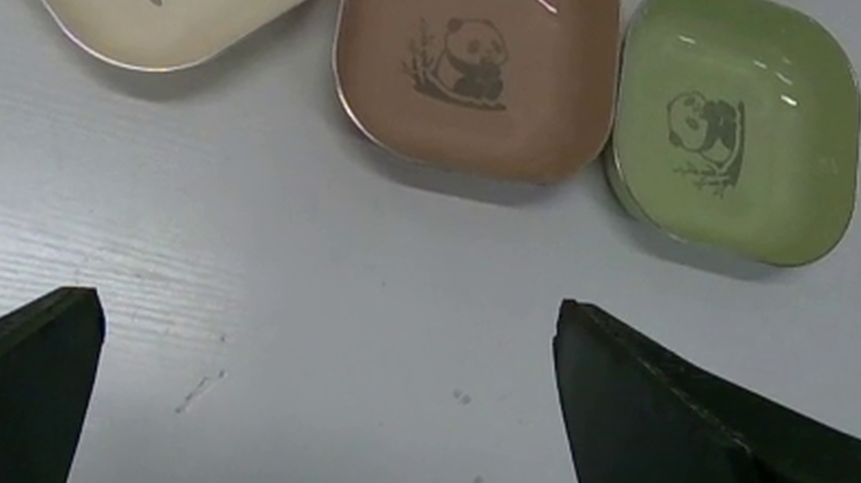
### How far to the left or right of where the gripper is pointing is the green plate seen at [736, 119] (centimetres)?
Right: 21.7 cm.

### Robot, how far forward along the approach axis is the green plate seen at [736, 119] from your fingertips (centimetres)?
26.3 cm.

